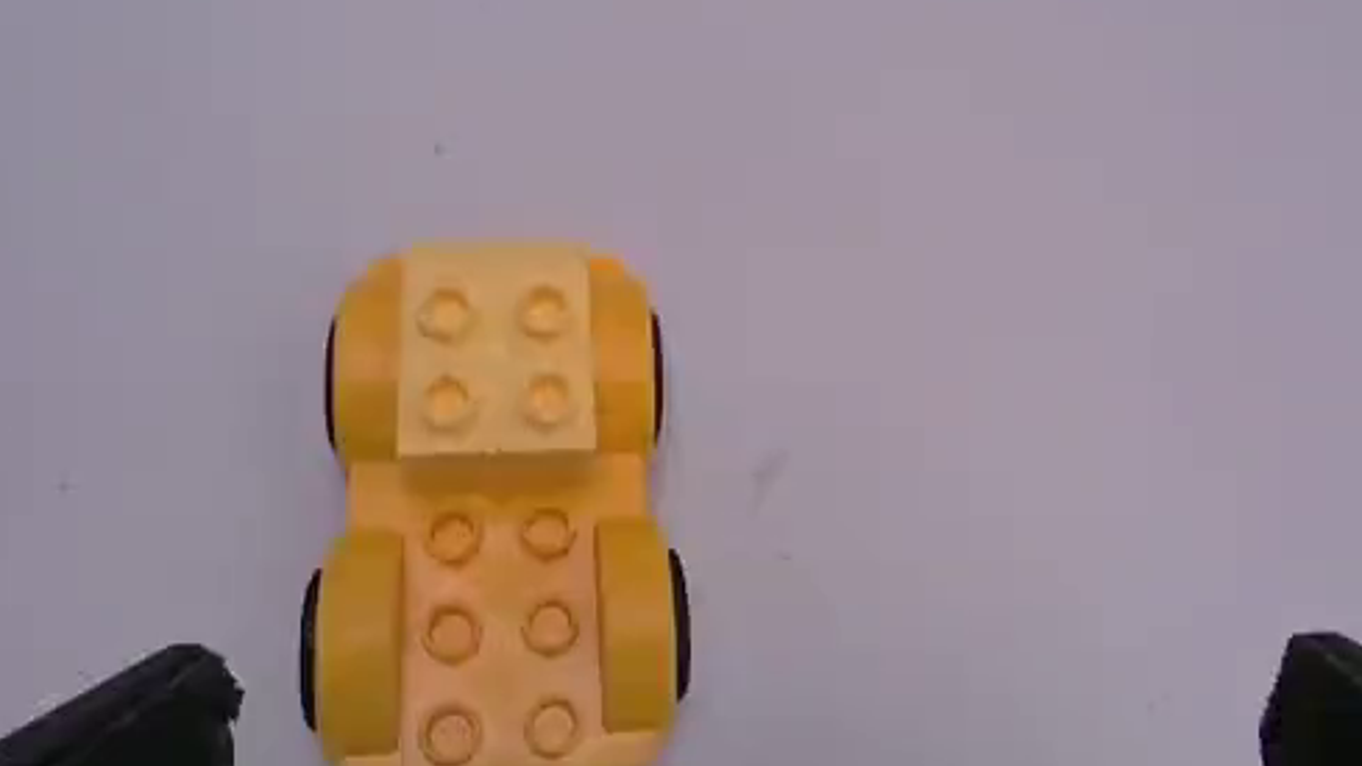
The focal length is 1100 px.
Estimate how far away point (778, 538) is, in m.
0.216
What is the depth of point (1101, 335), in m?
0.252
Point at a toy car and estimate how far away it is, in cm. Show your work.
Location: (527, 488)
Opposite edges: (346, 520), (655, 520)
Apparent size = 655 − 346 = 309 px
Actual size ≈ 5.2 cm
Distance from the camera = focal length × actual size / apparent size = 1100 × 5.2 / 309 = 18.5 cm
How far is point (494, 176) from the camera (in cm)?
24.2
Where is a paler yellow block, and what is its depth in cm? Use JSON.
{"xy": [497, 352], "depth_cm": 18.3}
